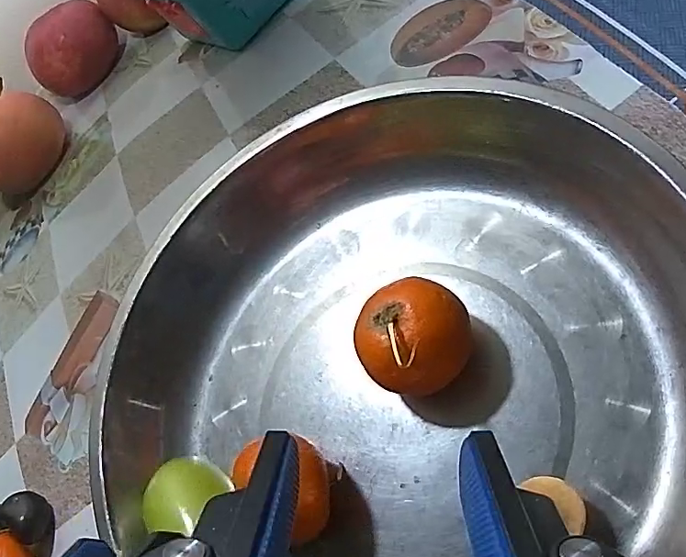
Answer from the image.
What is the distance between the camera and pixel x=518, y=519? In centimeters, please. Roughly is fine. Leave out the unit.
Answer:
8
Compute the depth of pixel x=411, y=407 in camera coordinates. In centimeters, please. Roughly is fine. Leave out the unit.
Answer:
18
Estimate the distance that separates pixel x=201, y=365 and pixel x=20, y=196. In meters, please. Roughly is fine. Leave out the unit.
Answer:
0.26
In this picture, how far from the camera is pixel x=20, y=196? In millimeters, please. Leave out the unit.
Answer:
373
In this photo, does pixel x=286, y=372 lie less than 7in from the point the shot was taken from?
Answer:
Nope.
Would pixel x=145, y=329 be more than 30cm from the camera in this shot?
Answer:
Nope.
